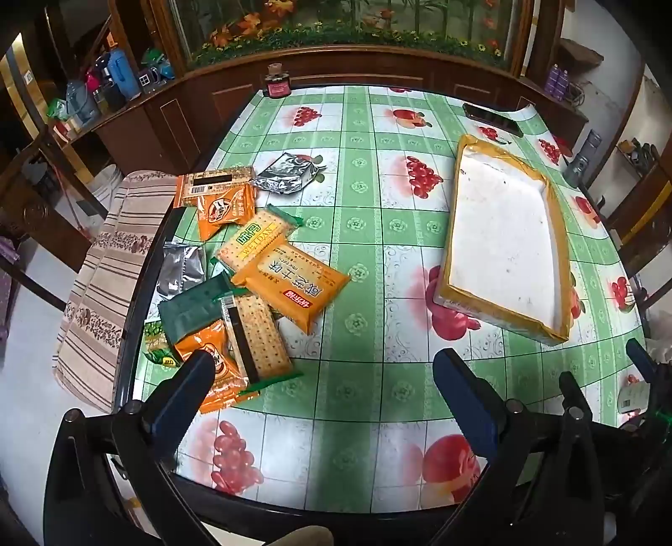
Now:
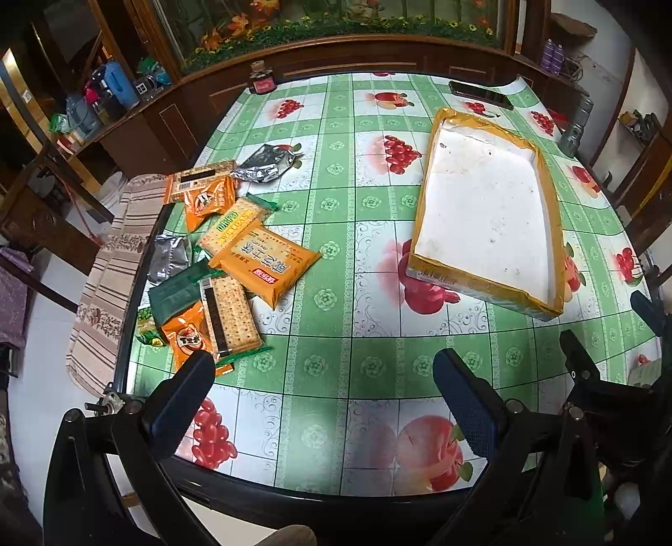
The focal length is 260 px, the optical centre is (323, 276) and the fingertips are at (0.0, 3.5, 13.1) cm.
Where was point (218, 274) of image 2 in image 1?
[241, 292]
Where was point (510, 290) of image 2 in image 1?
[529, 320]
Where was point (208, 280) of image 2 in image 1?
[231, 298]
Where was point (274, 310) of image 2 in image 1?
[305, 334]
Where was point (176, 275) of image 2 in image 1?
[191, 289]
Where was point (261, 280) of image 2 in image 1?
[294, 303]
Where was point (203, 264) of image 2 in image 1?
[221, 279]
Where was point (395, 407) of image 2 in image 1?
[423, 428]
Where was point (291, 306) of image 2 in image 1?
[321, 330]
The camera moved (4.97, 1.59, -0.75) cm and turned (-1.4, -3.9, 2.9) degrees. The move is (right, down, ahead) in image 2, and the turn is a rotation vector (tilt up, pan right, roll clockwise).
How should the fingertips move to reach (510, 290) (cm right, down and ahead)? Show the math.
In image 1: (529, 320)
Lens distortion: too large to triangulate
Estimated depth ≈ 18.7 cm
Right of the camera ≈ 16.7 cm
Down from the camera ≈ 1.3 cm
From the fingertips = (right, down, depth) − fingertips = (16.7, 1.3, 18.7) − (0.0, 3.5, 13.1) = (16.7, -2.2, 5.6) cm
Is that point where the fingertips would close? no
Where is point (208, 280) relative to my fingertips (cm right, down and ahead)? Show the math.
In image 1: (231, 298)
Lens distortion: too large to triangulate
Estimated depth ≈ 25.9 cm
Right of the camera ≈ -12.2 cm
Down from the camera ≈ 0.5 cm
From the fingertips = (right, down, depth) − fingertips = (-12.2, 0.5, 25.9) − (0.0, 3.5, 13.1) = (-12.2, -3.0, 12.8) cm
Is that point where the fingertips would close? no
